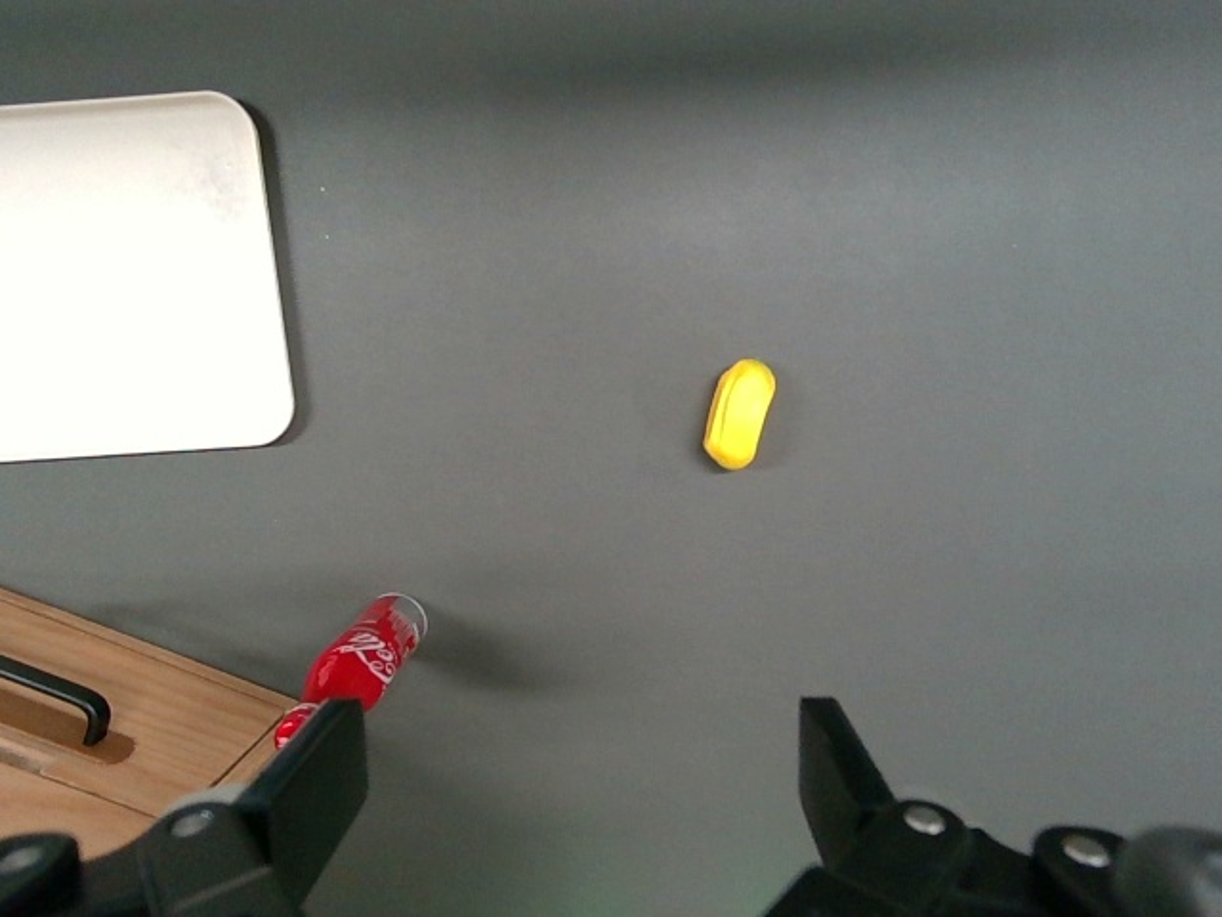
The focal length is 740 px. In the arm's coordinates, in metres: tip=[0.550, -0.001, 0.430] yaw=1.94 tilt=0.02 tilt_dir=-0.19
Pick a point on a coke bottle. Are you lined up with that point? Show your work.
Coke bottle: at (369, 648)
Spot straight below the gripper: (616, 444)
Offset right in the image ≈ -0.178 m
Offset up in the image ≈ -0.131 m
Image right, in the arm's axes = (cos(yaw), sin(yaw)) = (cos(1.94), sin(1.94)) = (-0.361, 0.933)
Image up, in the arm's axes = (-sin(yaw), cos(yaw)) = (-0.933, -0.361)
Move = offset right × image right + offset up × image up = -0.178 × (-0.361, 0.933) + (-0.131) × (-0.933, -0.361) = (0.186, -0.119) m
New position = tip + move = (0.550, -0.001) + (0.186, -0.119) = (0.736, -0.120) m
Distance to move = √(0.186² + (-0.119)²) = 0.221 m
Lined up (within 0.02 m)? 0.221 ≥ 0.02, so no
